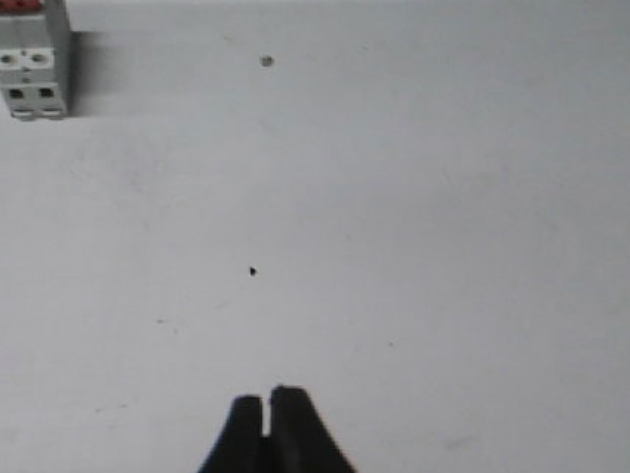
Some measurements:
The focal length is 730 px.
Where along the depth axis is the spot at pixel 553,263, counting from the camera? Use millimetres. I'd say 429 mm.
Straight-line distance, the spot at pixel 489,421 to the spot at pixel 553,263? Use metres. Around 0.109 m, point to point.
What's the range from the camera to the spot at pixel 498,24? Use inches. That's 21.4 in.
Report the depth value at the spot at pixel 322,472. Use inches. Estimated at 3.4 in.
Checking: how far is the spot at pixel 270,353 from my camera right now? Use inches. It's roughly 14.9 in from the lens.
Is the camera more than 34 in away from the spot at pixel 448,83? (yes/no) No.
